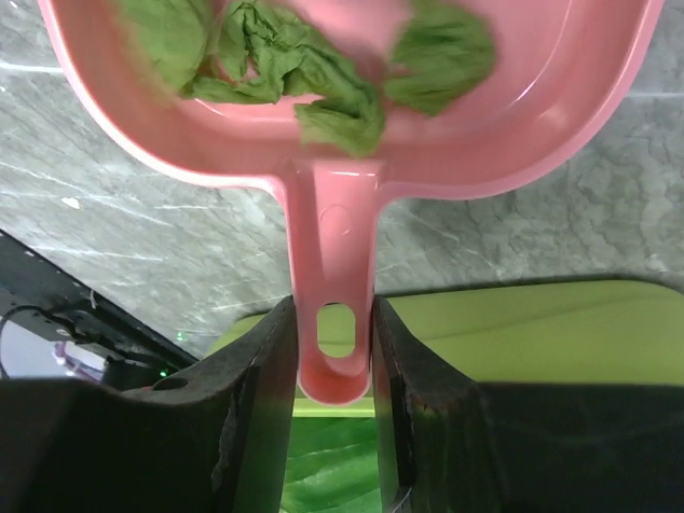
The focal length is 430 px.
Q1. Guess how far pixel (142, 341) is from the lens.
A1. 37.1 cm

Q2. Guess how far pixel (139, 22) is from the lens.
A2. 11.3 cm

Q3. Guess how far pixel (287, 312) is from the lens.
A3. 12.5 cm

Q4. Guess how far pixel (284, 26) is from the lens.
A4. 11.5 cm

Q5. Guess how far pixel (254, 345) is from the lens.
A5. 9.8 cm

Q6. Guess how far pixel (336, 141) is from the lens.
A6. 12.6 cm

